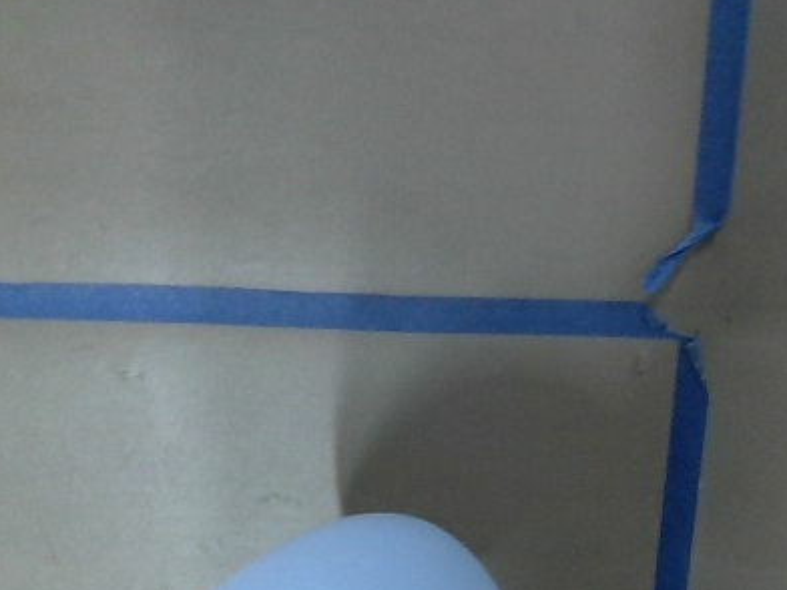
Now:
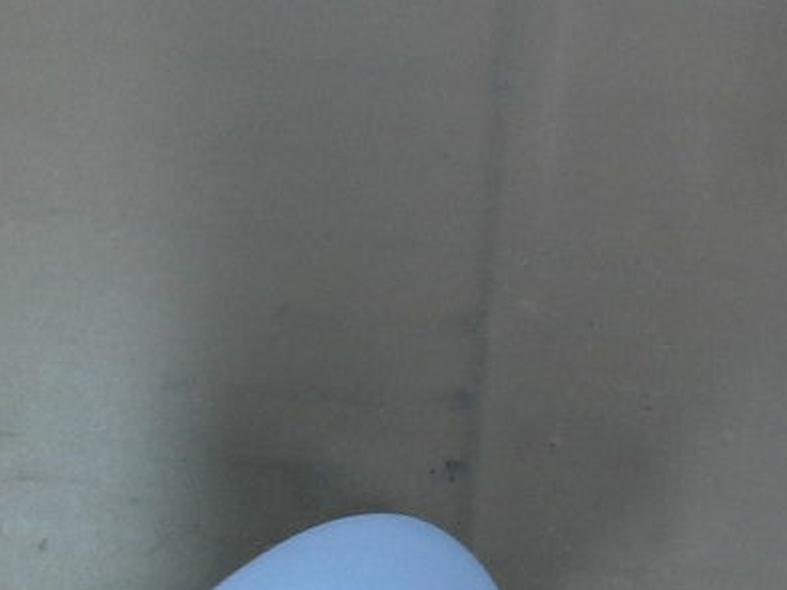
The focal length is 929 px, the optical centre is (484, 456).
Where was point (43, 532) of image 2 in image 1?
out of view
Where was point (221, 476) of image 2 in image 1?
out of view
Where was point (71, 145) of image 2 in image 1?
out of view
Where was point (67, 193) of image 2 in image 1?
out of view
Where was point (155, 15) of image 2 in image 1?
out of view
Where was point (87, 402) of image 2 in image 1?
out of view
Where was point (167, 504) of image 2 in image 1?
out of view
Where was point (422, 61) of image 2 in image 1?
out of view
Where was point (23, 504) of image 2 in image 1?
out of view
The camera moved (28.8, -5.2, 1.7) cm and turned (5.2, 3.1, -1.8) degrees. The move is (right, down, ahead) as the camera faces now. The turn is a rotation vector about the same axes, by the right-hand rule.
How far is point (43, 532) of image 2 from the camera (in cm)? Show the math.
Same point in image 1: out of view, so can't triangulate
Estimated depth ≈ 24.3 cm
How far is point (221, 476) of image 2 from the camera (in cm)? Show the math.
Same point in image 1: out of view, so can't triangulate
Estimated depth ≈ 24.2 cm
